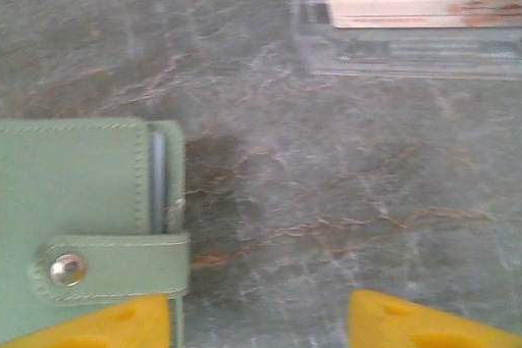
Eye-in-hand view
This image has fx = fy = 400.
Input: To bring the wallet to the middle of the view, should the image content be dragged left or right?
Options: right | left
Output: right
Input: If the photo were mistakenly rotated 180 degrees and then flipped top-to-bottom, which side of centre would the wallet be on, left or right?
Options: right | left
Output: right
